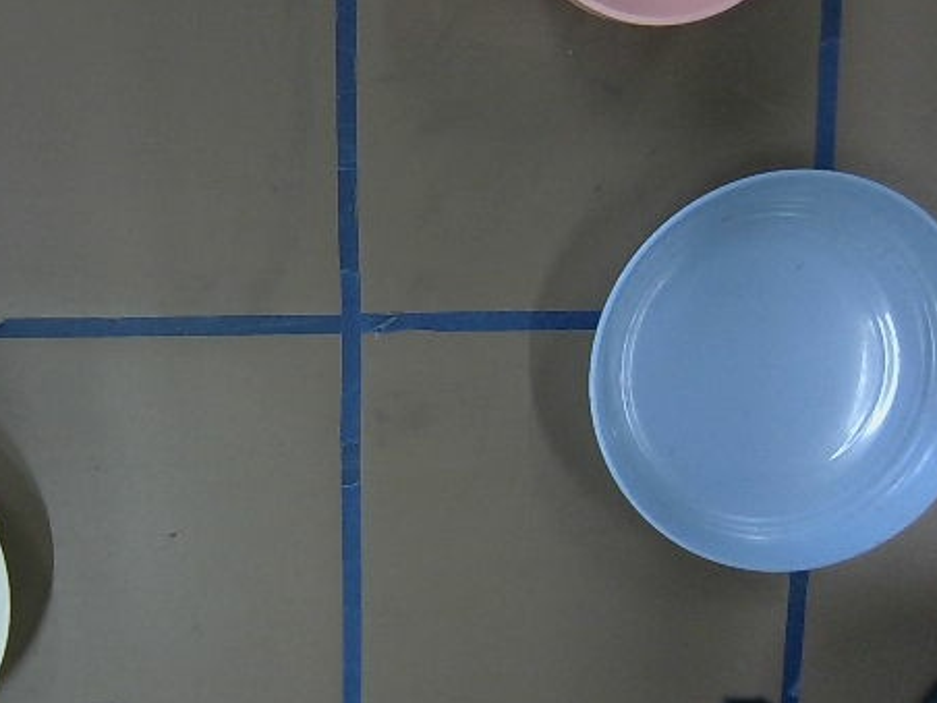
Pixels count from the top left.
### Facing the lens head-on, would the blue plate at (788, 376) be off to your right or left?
left

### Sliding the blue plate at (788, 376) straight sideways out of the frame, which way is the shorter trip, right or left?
right

